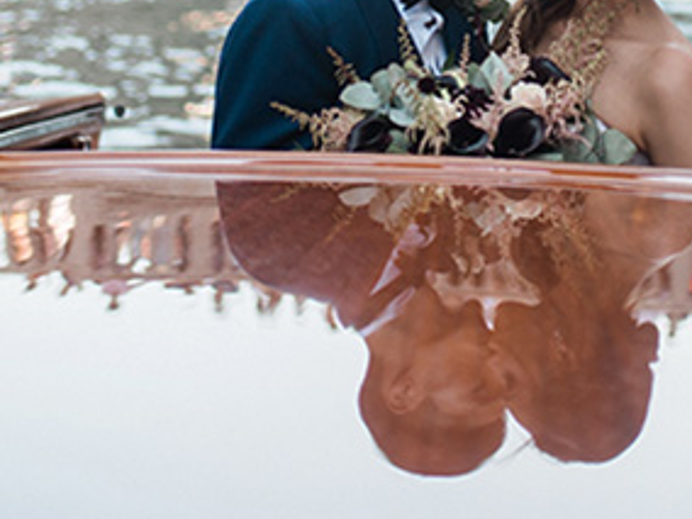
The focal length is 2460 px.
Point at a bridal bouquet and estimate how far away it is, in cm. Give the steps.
Pixel: (469, 110)
Edge pixels: (274, 105), (634, 147)
Apparent size = √((634 − 274)² + (147 − 105)²) = 362 px
Actual size ≈ 45.4 cm
Depth = focal length × actual size ÷ apparent size = 2460 × 45.4 ÷ 362 = 308.5 cm
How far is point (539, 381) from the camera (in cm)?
230.6
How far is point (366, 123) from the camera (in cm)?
306.1
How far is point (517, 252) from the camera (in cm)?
258.5
